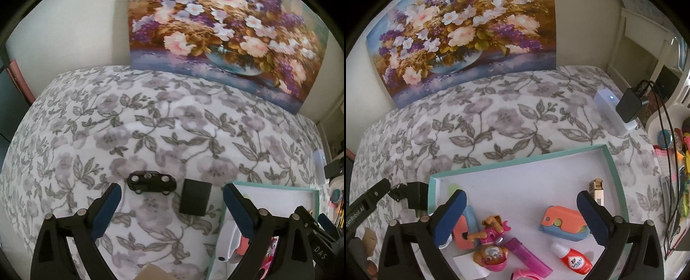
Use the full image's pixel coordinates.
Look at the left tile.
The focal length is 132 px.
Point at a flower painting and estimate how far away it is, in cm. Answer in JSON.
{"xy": [226, 43], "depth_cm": 23.2}
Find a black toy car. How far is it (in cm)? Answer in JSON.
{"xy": [151, 184], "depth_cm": 17.9}
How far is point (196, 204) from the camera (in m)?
0.168
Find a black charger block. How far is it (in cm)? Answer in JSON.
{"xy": [195, 199], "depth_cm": 17.0}
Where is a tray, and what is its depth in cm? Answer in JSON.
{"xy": [268, 187], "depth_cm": 17.7}
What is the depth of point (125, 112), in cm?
27.1
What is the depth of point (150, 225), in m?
0.175
